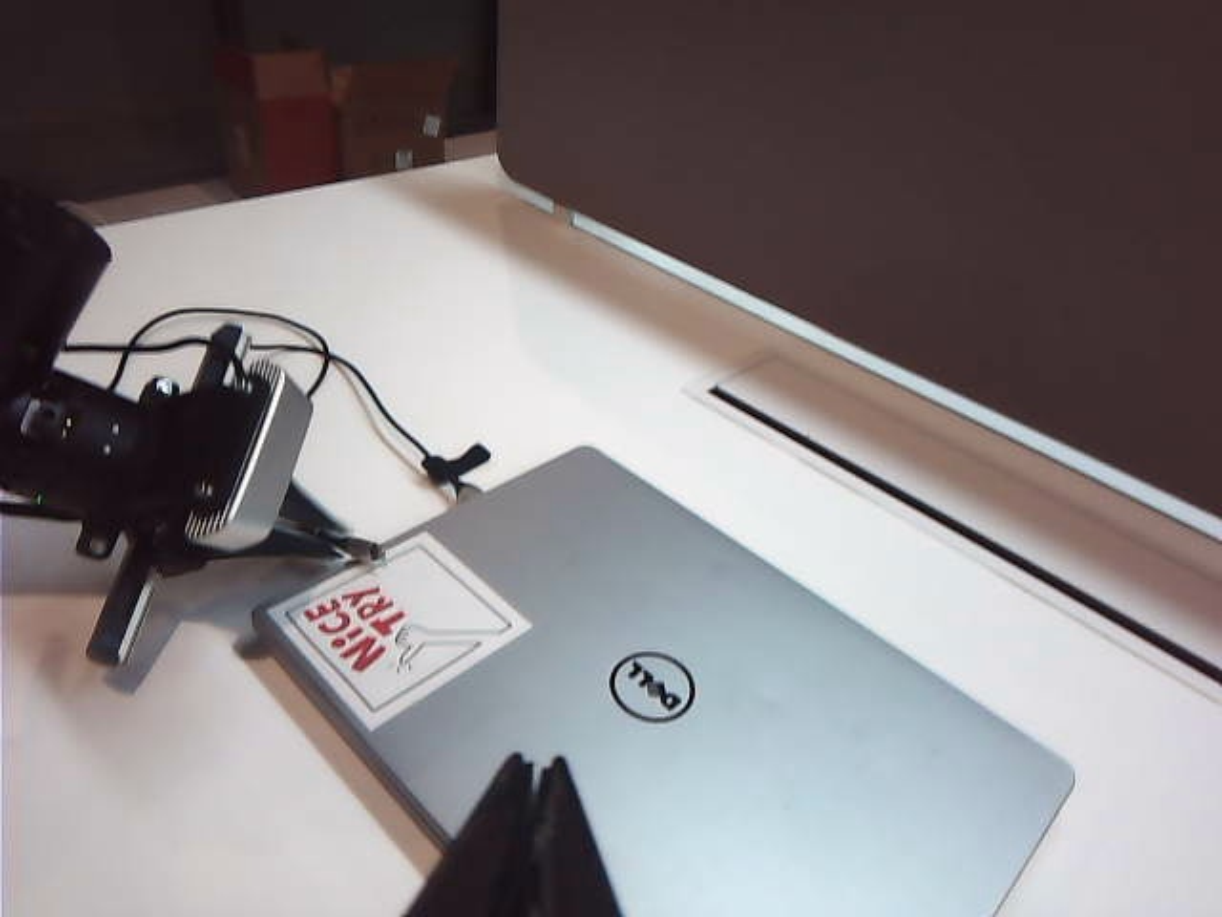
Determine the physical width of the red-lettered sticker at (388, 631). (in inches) Somewhere near 3.5 inches.
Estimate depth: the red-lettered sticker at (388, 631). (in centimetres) I'd estimate 41.7 centimetres.
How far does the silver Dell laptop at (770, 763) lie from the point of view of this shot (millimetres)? The camera is 382 millimetres from the silver Dell laptop at (770, 763).
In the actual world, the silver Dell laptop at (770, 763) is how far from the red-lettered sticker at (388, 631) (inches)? They're about 7.4 inches apart.
